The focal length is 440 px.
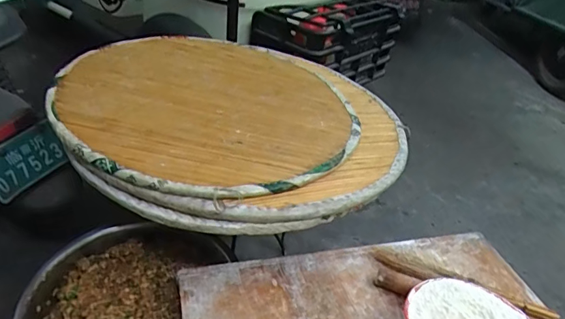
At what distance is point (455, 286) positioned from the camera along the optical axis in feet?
1.948

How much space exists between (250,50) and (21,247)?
723 millimetres

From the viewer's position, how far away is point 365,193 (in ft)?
2.166

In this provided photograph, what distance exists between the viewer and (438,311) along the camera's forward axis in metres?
0.567

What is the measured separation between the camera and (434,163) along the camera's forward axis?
1604 millimetres

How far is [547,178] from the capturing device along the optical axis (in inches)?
63.00

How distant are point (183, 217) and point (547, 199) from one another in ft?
4.546

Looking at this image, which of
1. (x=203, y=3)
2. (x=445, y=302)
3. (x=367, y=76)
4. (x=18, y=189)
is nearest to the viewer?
(x=445, y=302)

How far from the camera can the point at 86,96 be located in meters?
0.771

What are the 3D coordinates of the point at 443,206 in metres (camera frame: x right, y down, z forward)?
(0.519, 0.153, 1.415)

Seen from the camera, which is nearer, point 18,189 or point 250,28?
point 18,189

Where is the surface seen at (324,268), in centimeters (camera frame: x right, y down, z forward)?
(6.6, 17.3, 69.3)

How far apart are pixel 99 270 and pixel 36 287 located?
0.302 feet

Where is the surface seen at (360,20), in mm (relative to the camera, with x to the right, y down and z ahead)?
(202, -358, 1134)

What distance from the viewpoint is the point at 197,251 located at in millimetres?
761

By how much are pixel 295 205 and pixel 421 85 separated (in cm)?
163.3

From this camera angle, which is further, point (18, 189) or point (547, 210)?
point (547, 210)

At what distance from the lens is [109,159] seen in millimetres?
631

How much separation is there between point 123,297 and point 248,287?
205 millimetres

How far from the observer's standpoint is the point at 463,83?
7.193ft

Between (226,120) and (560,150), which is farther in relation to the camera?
(560,150)

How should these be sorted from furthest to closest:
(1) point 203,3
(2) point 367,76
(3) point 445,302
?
1. (2) point 367,76
2. (1) point 203,3
3. (3) point 445,302

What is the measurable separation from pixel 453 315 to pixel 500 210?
38.58 inches
